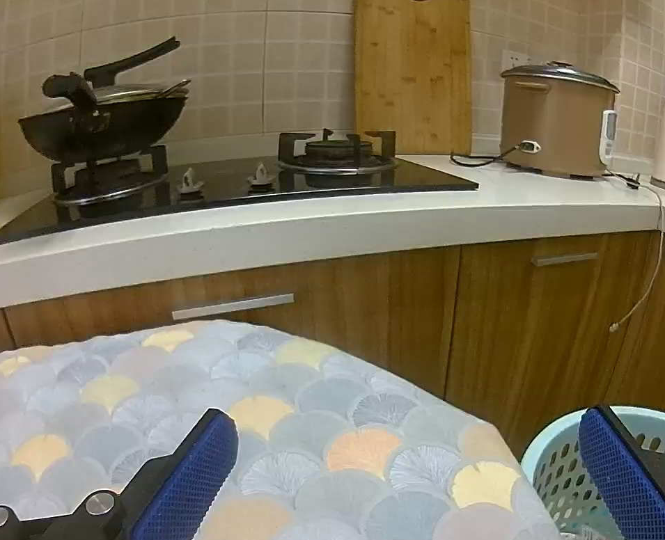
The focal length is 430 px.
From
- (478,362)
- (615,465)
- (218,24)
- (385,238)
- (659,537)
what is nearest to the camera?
(659,537)

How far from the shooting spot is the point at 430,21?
947 millimetres

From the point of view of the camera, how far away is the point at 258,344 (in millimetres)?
422

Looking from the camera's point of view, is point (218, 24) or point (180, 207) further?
point (218, 24)

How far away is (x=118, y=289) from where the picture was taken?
44.3 centimetres

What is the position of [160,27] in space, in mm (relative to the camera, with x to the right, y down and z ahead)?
(-420, -553, 820)

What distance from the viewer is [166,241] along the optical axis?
431 mm

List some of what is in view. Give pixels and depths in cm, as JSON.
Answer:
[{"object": "fan-patterned cloth", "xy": [285, 500], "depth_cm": 25.5}, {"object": "cutting board", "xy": [413, 65], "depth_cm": 96.7}, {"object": "white L-shaped counter", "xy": [339, 221], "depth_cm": 47.8}, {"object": "rice cooker", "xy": [556, 117], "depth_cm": 75.9}, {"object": "wok", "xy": [104, 117], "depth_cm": 52.2}, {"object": "basket", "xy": [549, 479], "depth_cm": 37.5}]

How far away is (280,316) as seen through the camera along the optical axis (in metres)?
0.514

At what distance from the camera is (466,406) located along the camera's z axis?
0.673 metres

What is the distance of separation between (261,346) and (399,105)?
772 mm

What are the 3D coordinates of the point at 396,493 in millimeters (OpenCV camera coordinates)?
(39, 150, 259)

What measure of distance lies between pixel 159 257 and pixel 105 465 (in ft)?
0.743

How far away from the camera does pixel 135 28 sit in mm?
802

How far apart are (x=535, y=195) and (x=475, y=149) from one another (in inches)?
22.68

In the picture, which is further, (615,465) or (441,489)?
(441,489)

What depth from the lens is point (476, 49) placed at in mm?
1027

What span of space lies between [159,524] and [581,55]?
1.496 meters
